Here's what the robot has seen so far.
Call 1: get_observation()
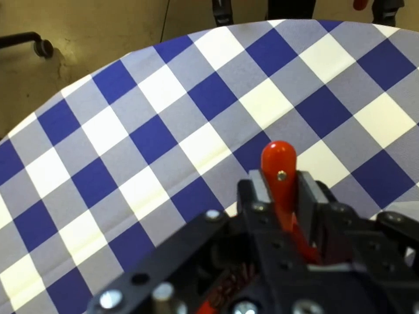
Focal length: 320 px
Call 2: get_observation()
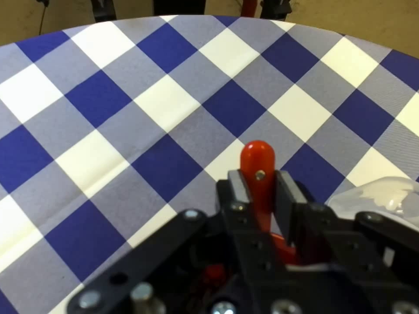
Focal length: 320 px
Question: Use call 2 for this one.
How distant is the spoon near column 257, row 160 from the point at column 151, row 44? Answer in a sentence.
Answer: The distance of the point at column 151, row 44 from the spoon near column 257, row 160 is about 19.7 centimetres.

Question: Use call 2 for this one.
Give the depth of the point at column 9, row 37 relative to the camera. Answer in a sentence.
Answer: The point at column 9, row 37 sits 108.6 centimetres from the camera.

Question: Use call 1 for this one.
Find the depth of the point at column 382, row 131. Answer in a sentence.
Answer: The point at column 382, row 131 lies at roughly 31.5 centimetres from the camera.

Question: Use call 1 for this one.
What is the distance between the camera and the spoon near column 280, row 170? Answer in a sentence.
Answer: From the lens, the spoon near column 280, row 170 is about 15.3 centimetres away.

